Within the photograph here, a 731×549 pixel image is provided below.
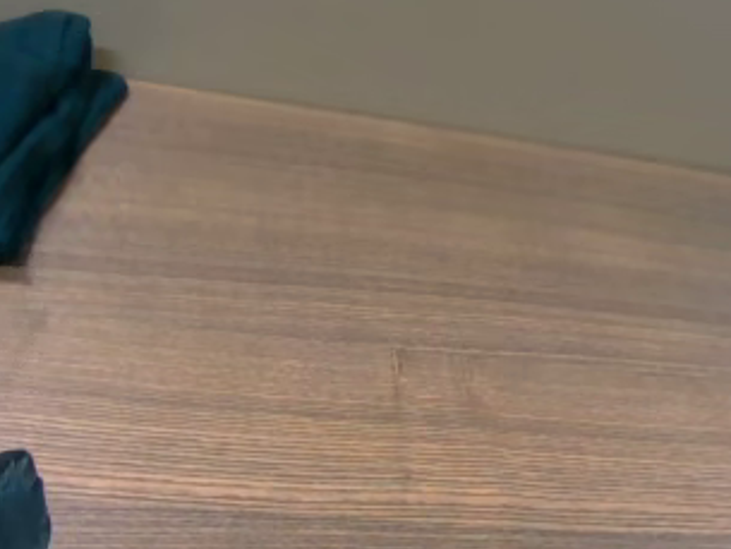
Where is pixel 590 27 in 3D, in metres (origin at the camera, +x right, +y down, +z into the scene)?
(0.171, -0.187, 0.565)

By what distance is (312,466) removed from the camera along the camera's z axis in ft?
1.050

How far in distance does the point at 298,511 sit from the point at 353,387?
7.4 cm

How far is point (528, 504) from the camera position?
32.2 centimetres

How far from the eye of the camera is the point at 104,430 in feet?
1.044

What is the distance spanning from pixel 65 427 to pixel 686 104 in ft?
1.698

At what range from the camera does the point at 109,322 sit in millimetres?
369

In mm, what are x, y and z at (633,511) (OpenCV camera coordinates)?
(114, 100, 328)

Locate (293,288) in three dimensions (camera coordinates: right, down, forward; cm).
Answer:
(-3.7, 0.7, 41.4)

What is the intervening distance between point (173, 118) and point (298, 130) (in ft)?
0.286

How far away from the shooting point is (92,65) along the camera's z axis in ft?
1.912

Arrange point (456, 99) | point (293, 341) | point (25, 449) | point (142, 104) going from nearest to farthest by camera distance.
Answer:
point (25, 449), point (293, 341), point (142, 104), point (456, 99)

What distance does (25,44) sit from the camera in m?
0.503

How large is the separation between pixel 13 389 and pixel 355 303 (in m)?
0.164

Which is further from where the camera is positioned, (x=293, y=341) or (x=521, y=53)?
(x=521, y=53)

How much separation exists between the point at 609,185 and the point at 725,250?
0.100 metres

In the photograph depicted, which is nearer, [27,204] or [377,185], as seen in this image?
[27,204]

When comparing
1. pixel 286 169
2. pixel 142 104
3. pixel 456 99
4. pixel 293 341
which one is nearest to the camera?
pixel 293 341

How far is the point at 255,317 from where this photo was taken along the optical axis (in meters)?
0.390

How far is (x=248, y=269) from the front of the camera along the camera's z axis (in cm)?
42.1

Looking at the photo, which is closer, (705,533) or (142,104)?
(705,533)

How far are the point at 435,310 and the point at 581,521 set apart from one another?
13.9 cm

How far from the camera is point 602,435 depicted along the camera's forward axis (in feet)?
1.191
